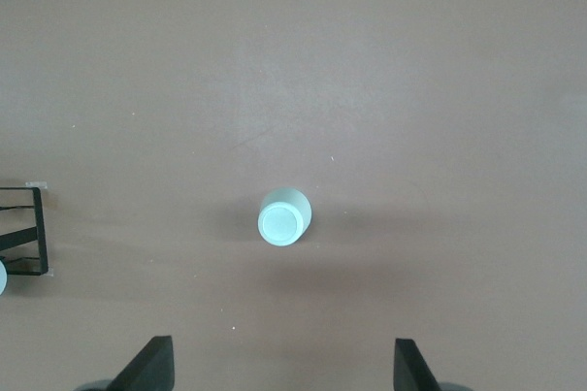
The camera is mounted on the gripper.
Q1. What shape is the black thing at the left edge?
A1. It's an open rectangular frame with bars across it, cut off by the image edge.

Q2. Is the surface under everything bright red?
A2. No, it's a dull greyish beige.

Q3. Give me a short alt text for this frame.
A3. Wrist view of a pale cup on a plain surface

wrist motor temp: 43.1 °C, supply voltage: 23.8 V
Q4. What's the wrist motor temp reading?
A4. The wrist motor is at 43.1 °C.

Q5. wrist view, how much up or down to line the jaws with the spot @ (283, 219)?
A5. up: 1.4 cm

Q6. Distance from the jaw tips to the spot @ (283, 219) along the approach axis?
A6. roughly 30.2 cm

